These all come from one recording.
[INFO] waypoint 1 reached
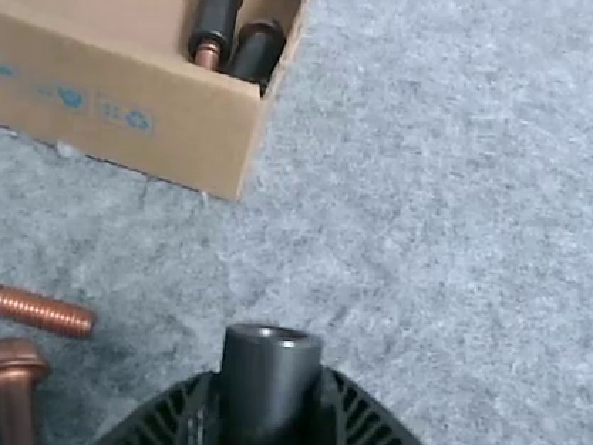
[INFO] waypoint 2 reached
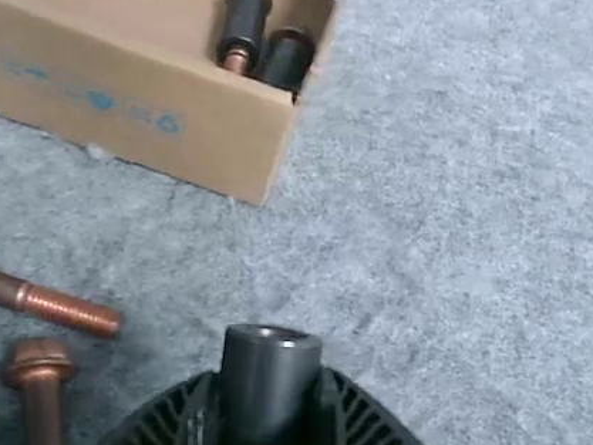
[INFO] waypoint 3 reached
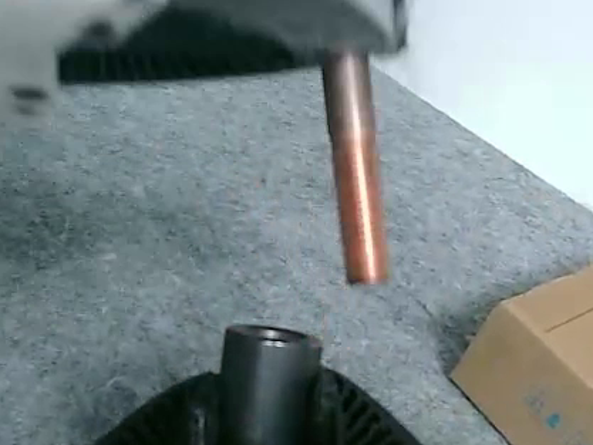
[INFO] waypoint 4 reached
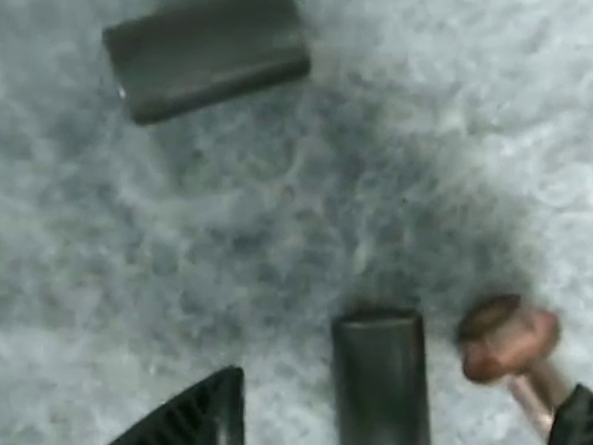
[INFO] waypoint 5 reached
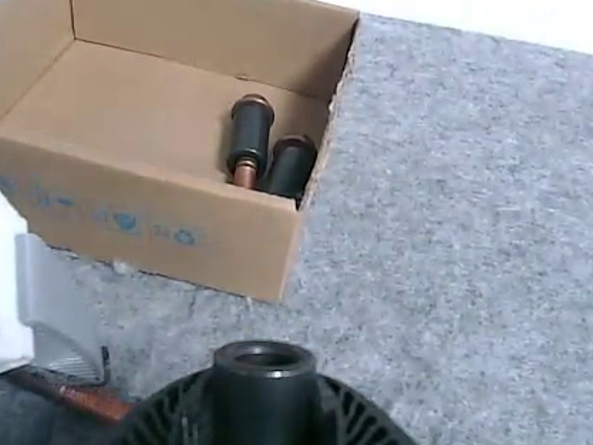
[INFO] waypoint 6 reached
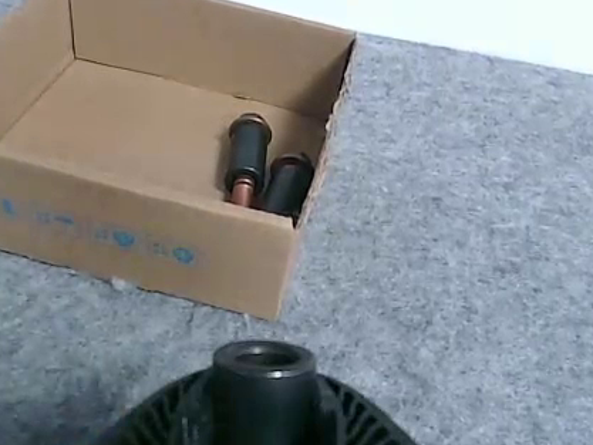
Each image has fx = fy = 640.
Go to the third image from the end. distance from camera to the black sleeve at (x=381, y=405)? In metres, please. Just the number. 0.115
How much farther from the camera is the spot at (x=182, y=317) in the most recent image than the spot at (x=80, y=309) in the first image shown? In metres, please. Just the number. 0.054
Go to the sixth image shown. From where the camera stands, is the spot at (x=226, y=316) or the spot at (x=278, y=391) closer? spot at (x=278, y=391)
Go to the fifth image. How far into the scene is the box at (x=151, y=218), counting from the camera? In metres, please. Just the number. 0.227
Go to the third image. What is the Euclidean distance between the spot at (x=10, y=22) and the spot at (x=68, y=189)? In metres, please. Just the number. 0.263
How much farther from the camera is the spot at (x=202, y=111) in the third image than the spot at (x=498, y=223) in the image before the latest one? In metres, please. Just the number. 0.127
